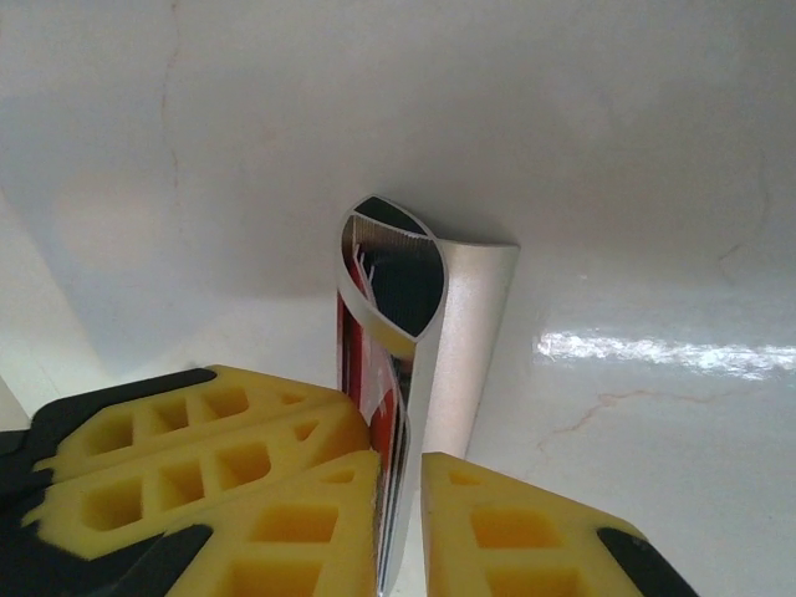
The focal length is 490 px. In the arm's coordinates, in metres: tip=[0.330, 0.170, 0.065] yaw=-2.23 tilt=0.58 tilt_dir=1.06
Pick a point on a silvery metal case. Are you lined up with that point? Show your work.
Silvery metal case: at (418, 322)
Where the gripper would land: (508, 340)
Error right in the image ≈ -0.009 m
Error up in the image ≈ 0.021 m
Image right, in the arm's axes = (cos(yaw), sin(yaw)) = (cos(-2.23), sin(-2.23)) = (-0.612, -0.790)
Image up, in the arm's axes = (-sin(yaw), cos(yaw)) = (0.790, -0.612)
Move = error right × image right + error up × image up = -0.009 × (-0.612, -0.790) + 0.021 × (0.790, -0.612) = (0.022, -0.006) m
New position = tip + move = (0.330, 0.170) + (0.022, -0.006) = (0.352, 0.164) m
Length of the move = √(0.022² + (-0.006)²) = 0.023 m
Lined up (within 0.02 m)? 0.023 ≥ 0.02, so no
